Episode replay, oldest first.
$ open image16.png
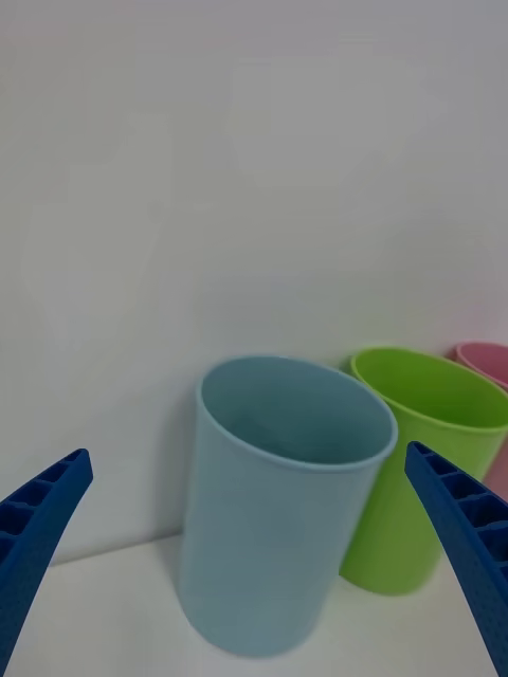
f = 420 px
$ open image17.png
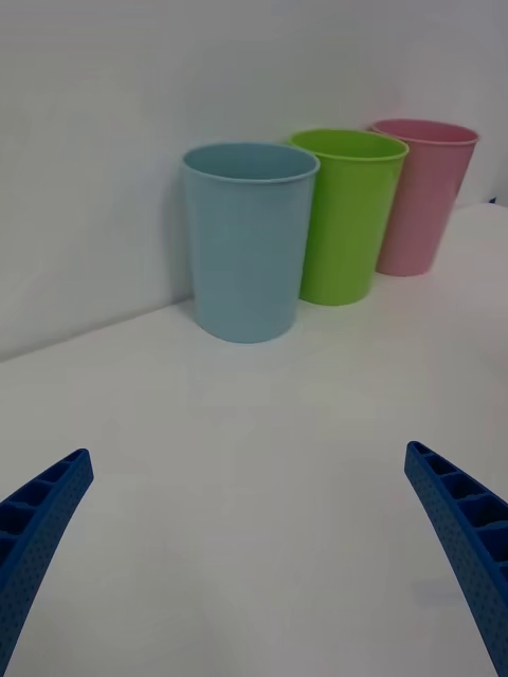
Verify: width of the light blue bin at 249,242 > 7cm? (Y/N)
Y
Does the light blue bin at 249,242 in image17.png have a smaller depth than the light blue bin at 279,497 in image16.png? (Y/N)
N
